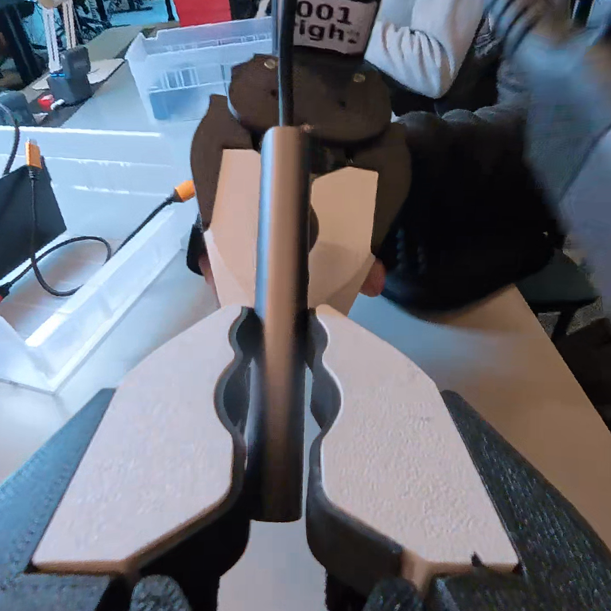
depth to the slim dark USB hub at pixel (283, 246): 12.9 centimetres
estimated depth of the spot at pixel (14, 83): 396.7 centimetres
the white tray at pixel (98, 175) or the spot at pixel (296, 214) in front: The spot at pixel (296, 214)
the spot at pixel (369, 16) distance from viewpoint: 20.2 centimetres
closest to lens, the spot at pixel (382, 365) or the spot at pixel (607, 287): The spot at pixel (382, 365)
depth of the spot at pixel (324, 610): 19.7 centimetres
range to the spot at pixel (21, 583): 5.5 centimetres
